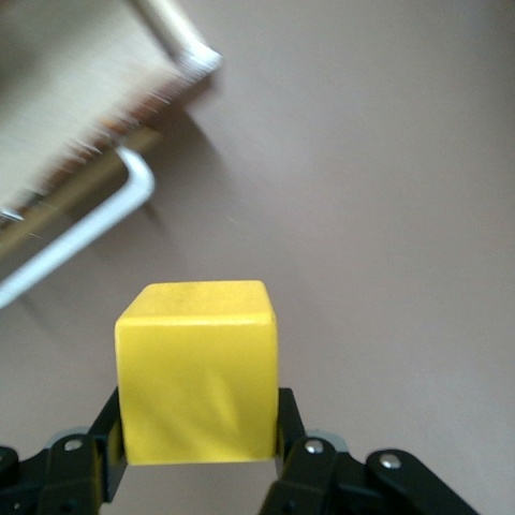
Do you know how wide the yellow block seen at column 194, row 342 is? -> About 4.8 cm
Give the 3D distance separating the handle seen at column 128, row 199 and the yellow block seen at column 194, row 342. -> About 19.1 cm
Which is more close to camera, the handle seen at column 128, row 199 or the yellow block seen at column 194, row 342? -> The yellow block
